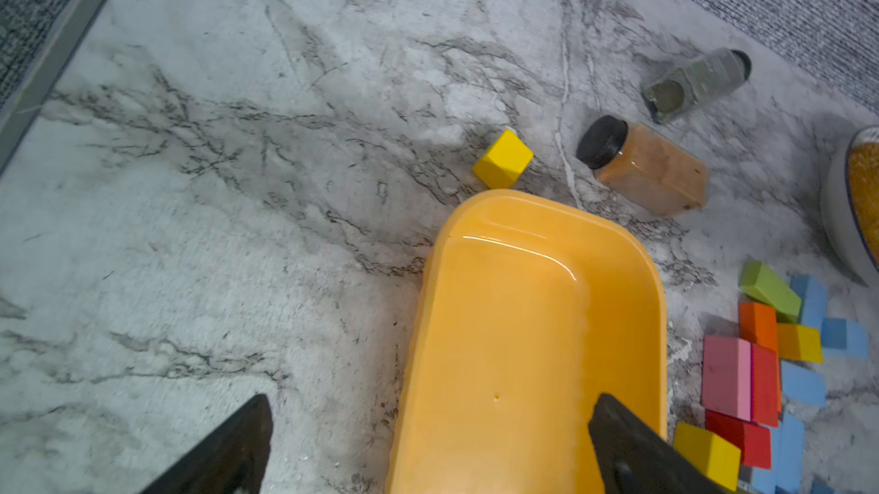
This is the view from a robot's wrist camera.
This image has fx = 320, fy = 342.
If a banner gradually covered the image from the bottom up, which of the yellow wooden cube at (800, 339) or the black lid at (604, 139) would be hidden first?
The yellow wooden cube.
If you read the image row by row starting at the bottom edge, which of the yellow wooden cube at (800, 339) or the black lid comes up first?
The yellow wooden cube.
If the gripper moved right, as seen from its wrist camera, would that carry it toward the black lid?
Yes.
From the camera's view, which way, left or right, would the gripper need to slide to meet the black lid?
Right.
